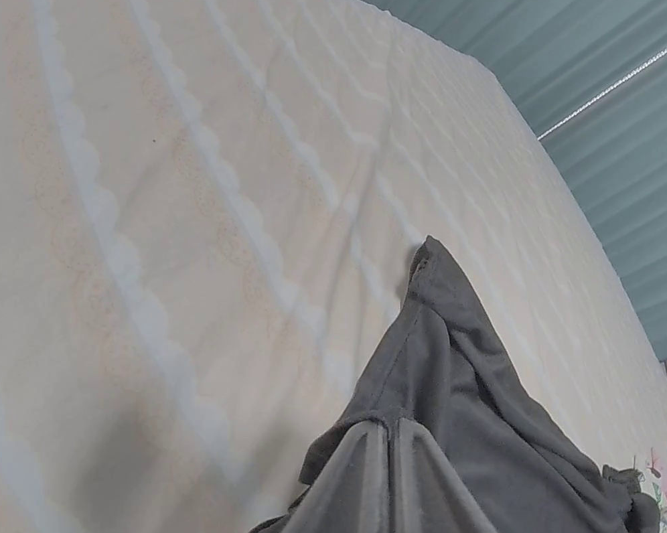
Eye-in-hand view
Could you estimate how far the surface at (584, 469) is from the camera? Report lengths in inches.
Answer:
Close to 11.1 inches.
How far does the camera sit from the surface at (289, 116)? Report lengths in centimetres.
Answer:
I'd estimate 27.0 centimetres.
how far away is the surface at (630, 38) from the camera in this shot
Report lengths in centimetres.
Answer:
About 91.6 centimetres.
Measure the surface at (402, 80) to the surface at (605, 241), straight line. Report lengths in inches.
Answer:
Best guess: 56.4 inches.
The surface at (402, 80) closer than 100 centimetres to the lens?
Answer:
Yes
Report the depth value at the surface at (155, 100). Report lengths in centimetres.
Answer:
I'd say 19.7 centimetres.
